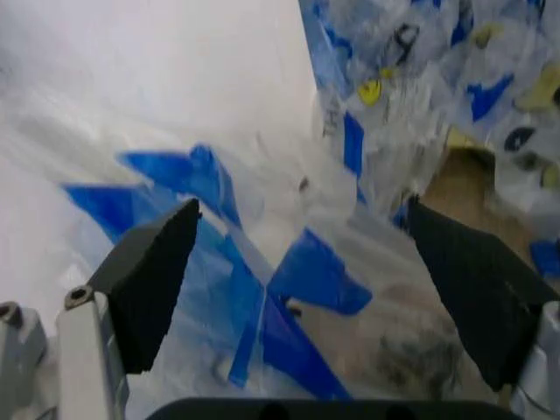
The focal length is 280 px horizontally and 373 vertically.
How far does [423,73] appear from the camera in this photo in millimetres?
717

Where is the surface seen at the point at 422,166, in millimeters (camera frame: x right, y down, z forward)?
(348, -82, 683)

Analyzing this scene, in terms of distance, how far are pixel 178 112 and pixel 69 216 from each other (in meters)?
0.153

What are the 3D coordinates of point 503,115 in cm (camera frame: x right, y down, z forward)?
(49.8, -15.9, 62.2)

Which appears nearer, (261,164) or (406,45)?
(261,164)

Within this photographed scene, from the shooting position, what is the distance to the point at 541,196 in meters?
0.549

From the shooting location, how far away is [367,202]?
1.962 ft

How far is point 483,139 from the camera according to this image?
63.2cm

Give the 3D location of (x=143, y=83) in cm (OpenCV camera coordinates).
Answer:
(-14.4, -10.2, 30.0)

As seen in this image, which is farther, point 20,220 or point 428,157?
point 428,157

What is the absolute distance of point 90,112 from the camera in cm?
25.9

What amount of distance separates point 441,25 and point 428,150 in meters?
0.259

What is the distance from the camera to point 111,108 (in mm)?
275

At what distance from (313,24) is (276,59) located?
15.67 inches

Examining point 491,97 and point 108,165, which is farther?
point 491,97

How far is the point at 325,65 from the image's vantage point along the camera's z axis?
85.6 cm

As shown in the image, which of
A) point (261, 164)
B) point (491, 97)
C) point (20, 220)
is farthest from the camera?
point (491, 97)

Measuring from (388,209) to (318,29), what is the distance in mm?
453

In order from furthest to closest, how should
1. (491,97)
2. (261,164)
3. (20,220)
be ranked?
(491,97), (261,164), (20,220)

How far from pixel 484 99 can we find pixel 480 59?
8.1cm

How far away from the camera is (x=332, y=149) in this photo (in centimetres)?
64.5

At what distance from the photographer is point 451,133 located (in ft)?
2.169

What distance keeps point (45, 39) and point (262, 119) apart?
301 millimetres
